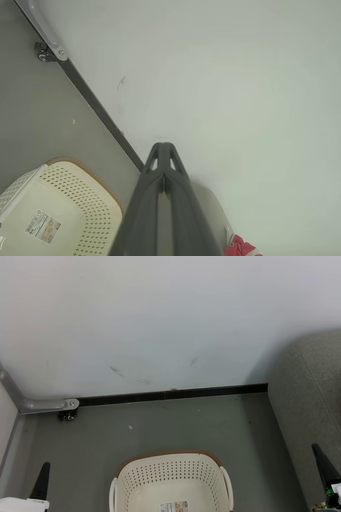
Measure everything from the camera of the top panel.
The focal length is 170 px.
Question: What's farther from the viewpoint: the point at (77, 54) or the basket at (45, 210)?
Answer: point at (77, 54)

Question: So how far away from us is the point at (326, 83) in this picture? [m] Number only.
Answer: 0.501

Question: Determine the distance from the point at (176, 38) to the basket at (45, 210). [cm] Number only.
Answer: 59.3

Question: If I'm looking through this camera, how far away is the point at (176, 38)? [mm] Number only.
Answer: 498

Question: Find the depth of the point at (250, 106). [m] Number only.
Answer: 0.595

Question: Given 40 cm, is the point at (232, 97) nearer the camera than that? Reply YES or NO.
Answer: NO.

